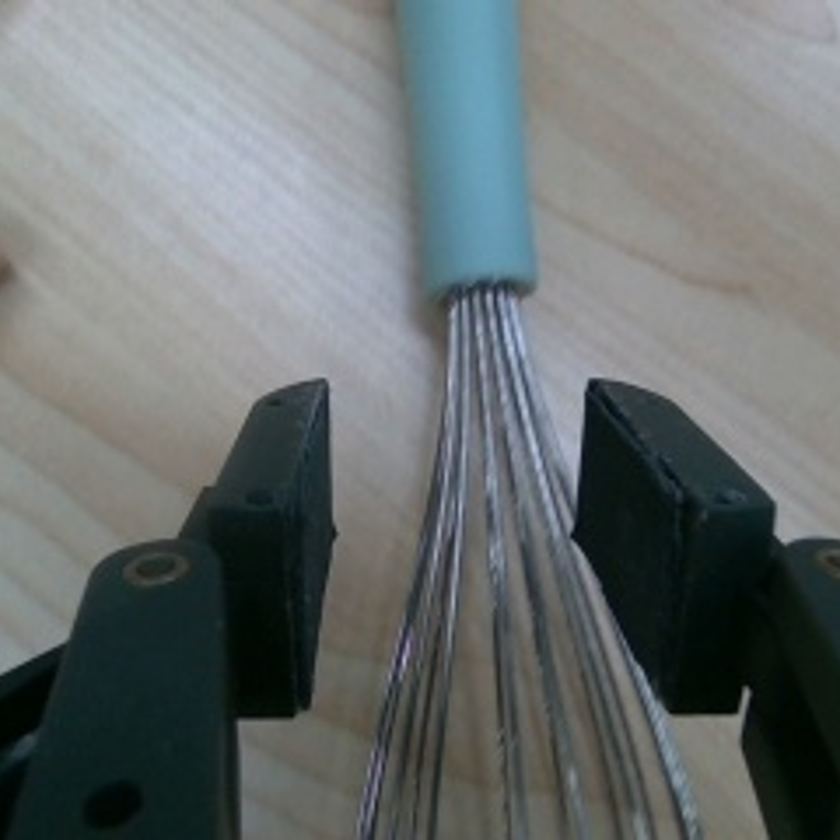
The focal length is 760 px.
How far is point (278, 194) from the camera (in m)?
0.161
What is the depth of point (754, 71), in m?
0.171
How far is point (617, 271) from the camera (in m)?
0.165
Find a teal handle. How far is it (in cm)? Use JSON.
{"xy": [467, 141], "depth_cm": 14.0}
